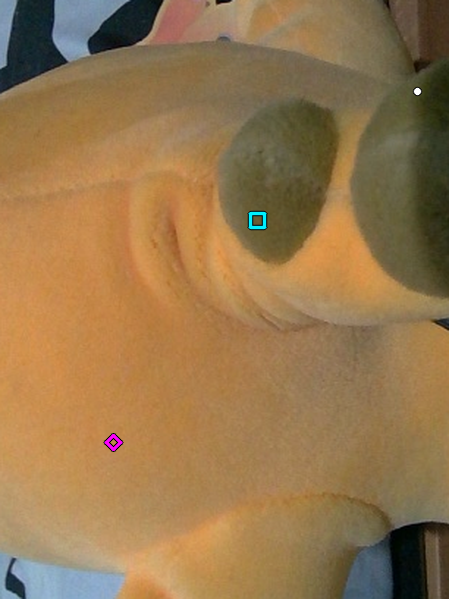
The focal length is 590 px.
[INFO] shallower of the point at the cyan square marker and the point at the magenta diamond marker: The point at the cyan square marker
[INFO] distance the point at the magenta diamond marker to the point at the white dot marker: 7.5 cm
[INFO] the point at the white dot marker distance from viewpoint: 5.3 cm
